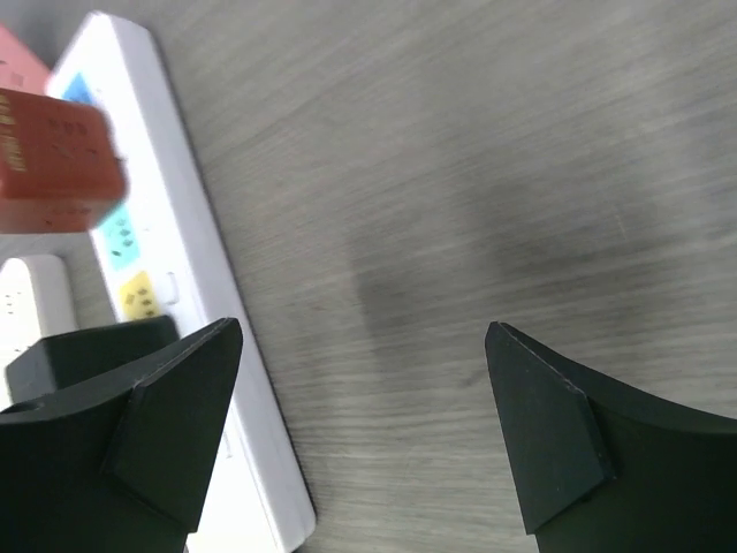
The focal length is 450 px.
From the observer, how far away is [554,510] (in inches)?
3.70

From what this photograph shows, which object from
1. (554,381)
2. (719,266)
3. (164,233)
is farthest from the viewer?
(164,233)

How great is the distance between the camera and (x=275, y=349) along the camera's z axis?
23.8 centimetres

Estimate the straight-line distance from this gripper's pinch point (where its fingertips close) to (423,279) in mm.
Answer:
48

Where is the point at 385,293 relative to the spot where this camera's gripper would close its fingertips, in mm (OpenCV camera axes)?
(9, -10, 49)

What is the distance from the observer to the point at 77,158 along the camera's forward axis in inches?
8.85

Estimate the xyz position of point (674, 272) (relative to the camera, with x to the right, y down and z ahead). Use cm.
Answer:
(9.6, -0.1, 14.0)

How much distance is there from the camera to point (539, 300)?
16.3 cm

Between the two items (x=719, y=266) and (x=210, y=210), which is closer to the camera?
(x=719, y=266)

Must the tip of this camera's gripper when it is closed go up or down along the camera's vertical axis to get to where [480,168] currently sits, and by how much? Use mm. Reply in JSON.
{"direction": "up", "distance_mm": 58}

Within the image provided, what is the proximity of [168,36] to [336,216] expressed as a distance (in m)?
0.157

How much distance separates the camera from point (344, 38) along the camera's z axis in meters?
0.195

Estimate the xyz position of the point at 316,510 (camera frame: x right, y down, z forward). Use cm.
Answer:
(-2.9, 12.4, 23.6)

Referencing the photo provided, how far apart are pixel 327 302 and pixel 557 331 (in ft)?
0.340

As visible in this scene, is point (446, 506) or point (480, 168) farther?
point (446, 506)

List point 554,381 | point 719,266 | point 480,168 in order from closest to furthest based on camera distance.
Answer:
point 554,381 < point 719,266 < point 480,168

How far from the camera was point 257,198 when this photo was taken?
0.765 ft

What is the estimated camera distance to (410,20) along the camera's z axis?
0.178 meters

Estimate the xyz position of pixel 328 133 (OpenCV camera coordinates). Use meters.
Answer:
(-0.019, -0.065, 0.205)

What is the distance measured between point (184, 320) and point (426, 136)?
0.149 m

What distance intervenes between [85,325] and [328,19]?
0.965 ft

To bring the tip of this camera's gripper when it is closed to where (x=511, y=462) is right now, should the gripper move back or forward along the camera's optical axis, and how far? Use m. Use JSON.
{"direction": "back", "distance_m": 0.026}

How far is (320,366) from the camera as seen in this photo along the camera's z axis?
22.3cm

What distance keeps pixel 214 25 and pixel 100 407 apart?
0.744 feet

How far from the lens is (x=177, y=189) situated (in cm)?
23.5

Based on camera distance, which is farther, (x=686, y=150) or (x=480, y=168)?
(x=480, y=168)

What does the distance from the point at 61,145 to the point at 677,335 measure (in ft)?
0.903
